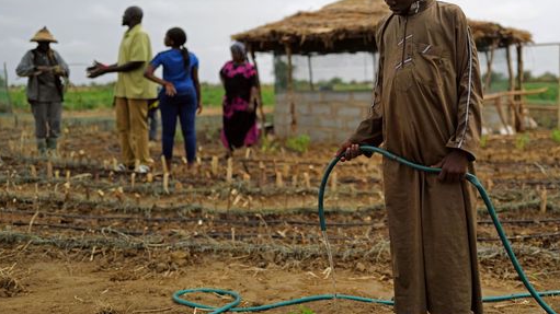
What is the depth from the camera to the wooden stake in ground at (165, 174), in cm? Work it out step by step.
Opposite edges: (165, 158), (166, 192)
Real span parallel to the image plane ≈ 32.3 cm
Span in the image = √((166 − 165)² + (192 − 158)²) = 34 px
Focal length ≈ 630 px
Distance = focal length × real span / span in the image = 630 × 32.3 / 34 = 598.5 cm
